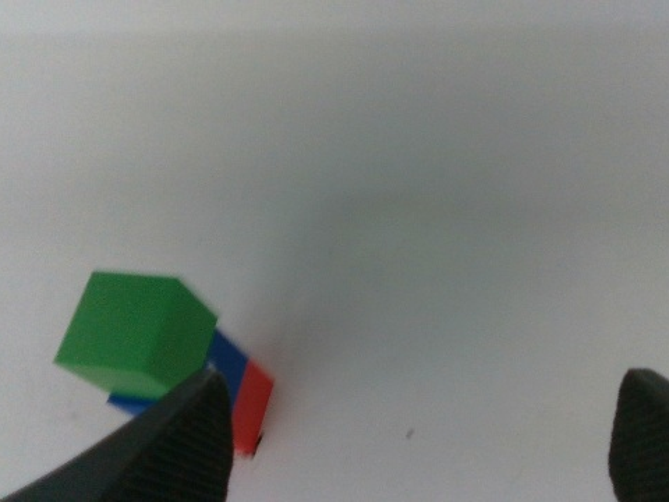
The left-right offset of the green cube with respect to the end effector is 123 millimetres to the left.
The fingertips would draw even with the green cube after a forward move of 164 millimetres.
